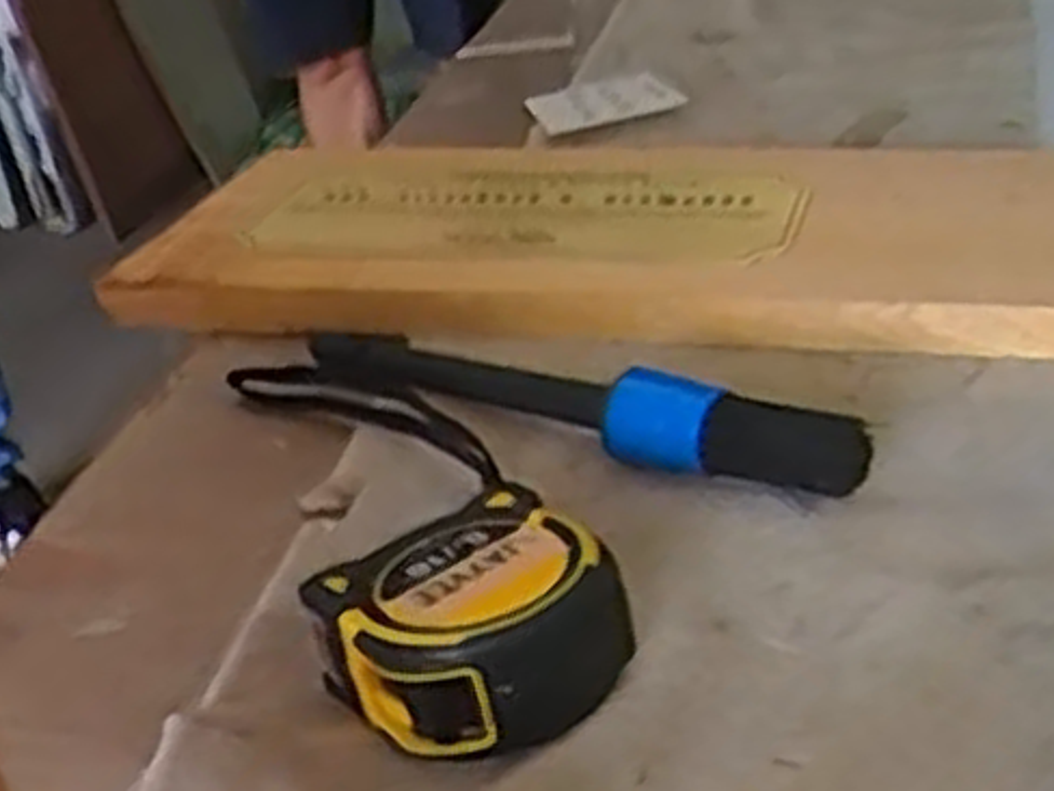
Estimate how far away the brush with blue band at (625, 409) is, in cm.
47.1
